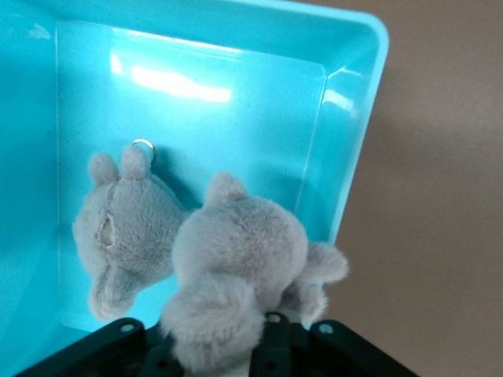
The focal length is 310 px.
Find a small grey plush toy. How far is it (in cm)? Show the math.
Position in the image: (130, 219)
Opposite edges: (105, 320), (146, 155)
Span in the image = √((146 - 105)² + (320 - 155)²) = 170 px
Physical span ≈ 12.3 cm
Distance from the camera = focal length × physical span / span in the image = 310 × 12.3 / 170 = 22.4 cm
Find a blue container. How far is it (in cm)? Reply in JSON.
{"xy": [255, 89], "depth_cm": 24.6}
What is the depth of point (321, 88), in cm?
24.3
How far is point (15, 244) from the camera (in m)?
0.246
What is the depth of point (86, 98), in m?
0.255
